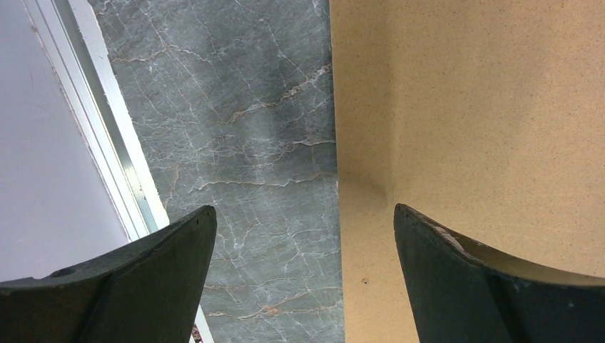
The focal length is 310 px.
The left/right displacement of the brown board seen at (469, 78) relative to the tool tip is 2.8 in right.
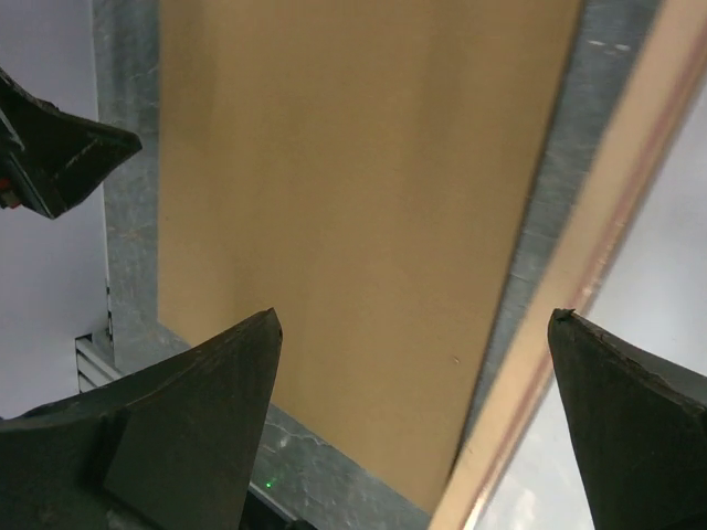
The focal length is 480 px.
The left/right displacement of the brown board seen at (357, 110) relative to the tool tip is 1.3 in left.
